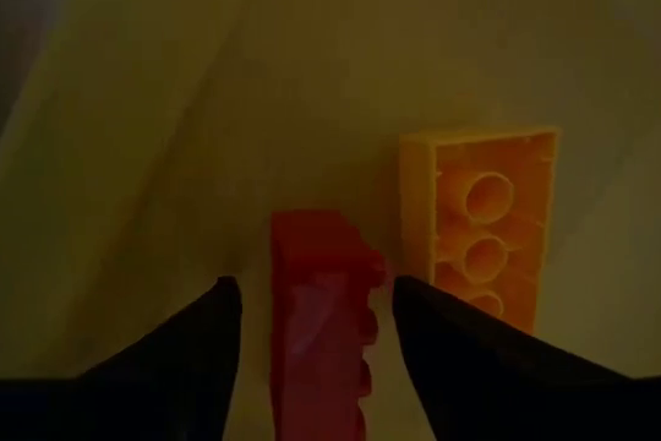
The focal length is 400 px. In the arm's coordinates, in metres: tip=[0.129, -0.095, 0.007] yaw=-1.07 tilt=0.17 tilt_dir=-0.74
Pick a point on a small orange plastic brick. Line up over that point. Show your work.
Small orange plastic brick: pixel (475, 173)
Where the gripper would land: (320, 293)
Offset right in the picture ≈ 0.033 m
Offset up in the picture ≈ 0.034 m
Picture right, in the arm's axes = (cos(yaw), sin(yaw)) = (cos(-1.07), sin(-1.07)) = (0.480, -0.877)
Picture up, in the arm's axes = (-sin(yaw), cos(yaw)) = (0.877, 0.480)
Move = offset right × picture right + offset up × picture up = 0.033 × (0.480, -0.877) + 0.034 × (0.877, 0.480) = (0.046, -0.013) m
Target = tip + move = (0.129, -0.095) + (0.046, -0.013) = (0.175, -0.108) m
Distance to move = √(0.046² + (-0.013)²) = 0.048 m
Lined up already (within 0.02 m)? 0.048 ≥ 0.02, so no
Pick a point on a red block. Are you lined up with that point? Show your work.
Red block: pixel (328, 270)
Where the gripper would land: (320, 293)
Offset right in the picture ≈ -0.003 m
Offset up in the picture ≈ 0.017 m
Picture right, in the arm's axes = (cos(yaw), sin(yaw)) = (cos(-1.07), sin(-1.07)) = (0.480, -0.877)
Picture up, in the arm's axes = (-sin(yaw), cos(yaw)) = (0.877, 0.480)
Move = offset right × picture right + offset up × picture up = -0.003 × (0.480, -0.877) + 0.017 × (0.877, 0.480) = (0.013, 0.011) m
Target = tip + move = (0.129, -0.095) + (0.013, 0.011) = (0.142, -0.084) m
Distance to move = √(0.013² + 0.011²) = 0.017 m
Lined up (within 0.02 m)? 0.017 < 0.02, so yes
